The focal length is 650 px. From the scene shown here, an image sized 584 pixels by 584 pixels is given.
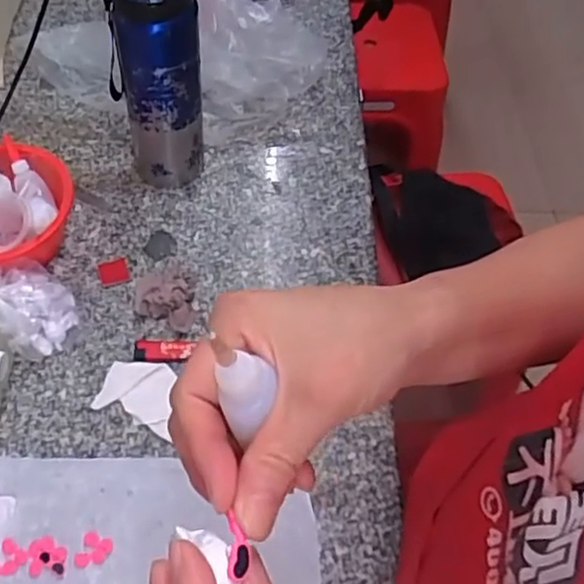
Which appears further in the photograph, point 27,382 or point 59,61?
point 59,61

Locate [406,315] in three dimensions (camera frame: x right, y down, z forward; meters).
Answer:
(0.045, 0.009, 0.274)

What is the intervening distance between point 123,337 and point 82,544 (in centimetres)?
18.7

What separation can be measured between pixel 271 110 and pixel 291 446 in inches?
24.63

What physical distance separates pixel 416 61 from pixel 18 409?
50.61 inches

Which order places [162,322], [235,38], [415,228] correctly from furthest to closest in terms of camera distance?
1. [415,228]
2. [235,38]
3. [162,322]

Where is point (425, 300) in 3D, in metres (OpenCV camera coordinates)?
(0.056, 0.003, 0.288)

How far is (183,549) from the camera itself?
8.58 inches

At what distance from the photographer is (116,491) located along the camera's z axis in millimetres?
565

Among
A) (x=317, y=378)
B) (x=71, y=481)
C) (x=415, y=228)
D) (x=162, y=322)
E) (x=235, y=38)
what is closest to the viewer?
(x=317, y=378)

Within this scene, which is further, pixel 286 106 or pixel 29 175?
pixel 286 106

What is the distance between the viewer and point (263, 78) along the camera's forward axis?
769mm

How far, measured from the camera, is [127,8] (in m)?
0.535

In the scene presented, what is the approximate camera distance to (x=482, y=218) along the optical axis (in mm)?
1018

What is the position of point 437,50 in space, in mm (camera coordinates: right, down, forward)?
(350, -583, 1567)

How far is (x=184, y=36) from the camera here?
56.8 centimetres

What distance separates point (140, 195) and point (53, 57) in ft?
0.817

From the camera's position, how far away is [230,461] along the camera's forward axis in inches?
9.65

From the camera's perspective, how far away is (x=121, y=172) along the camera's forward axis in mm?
747

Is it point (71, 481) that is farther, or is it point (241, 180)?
point (241, 180)

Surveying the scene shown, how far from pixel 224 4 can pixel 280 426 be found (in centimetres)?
65.9

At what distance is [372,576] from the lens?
557mm

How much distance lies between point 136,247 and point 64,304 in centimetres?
10.3
